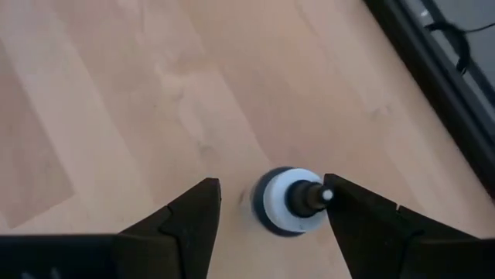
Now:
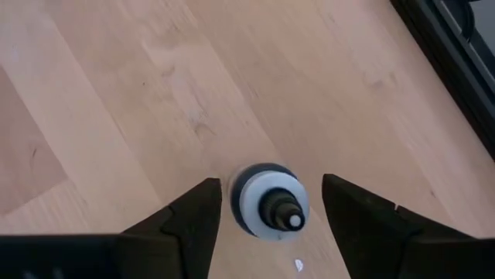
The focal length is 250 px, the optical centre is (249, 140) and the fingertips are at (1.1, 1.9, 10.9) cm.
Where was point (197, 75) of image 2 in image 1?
[205, 100]
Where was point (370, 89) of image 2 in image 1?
[367, 116]
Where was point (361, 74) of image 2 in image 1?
[359, 102]
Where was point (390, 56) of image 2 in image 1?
[387, 87]
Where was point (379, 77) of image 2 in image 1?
[376, 108]
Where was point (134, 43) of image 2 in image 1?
[148, 68]
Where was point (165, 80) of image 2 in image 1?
[174, 105]
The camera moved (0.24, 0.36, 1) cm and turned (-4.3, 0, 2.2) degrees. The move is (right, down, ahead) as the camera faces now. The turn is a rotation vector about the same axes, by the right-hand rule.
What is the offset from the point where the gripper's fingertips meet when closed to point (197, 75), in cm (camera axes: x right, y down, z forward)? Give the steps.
Match in image 1: (205, 100)
Lens distortion: small
Corrected for the turn = (205, 100) rotated by (4.3, 0, -2.2) degrees = (202, 82)
Disparity in y = 82 − 75 = 7 px, too small to triangulate
Depth by eye ≈ 21.1 cm
Right of the camera = (x − centre x) × depth / focal length = (197 − 249) × 21.1 / 250 = -4.4 cm
Down from the camera = (y − centre y) × depth / focal length = (75 − 140) × 21.1 / 250 = -5.5 cm
Offset = (right, down, depth) − fingertips = (-4.4, -5.5, 21.1) − (1.1, 1.9, 10.9) = (-5.5, -7.4, 10.2) cm
Between the fingers? no
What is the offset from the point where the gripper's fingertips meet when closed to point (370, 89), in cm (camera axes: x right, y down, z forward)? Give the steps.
Match in image 1: (367, 116)
Lens distortion: small
Corrected for the turn = (367, 116) rotated by (4.3, 0, -2.2) degrees = (367, 92)
Disparity in x = 367 − 370 = -3 px, too small to triangulate
Depth by eye ≈ 22.6 cm
Right of the camera ≈ 11.1 cm
Down from the camera ≈ -4.6 cm
Offset = (right, down, depth) − fingertips = (11.1, -4.6, 22.6) − (1.1, 1.9, 10.9) = (10.0, -6.5, 11.7) cm
Between the fingers? no
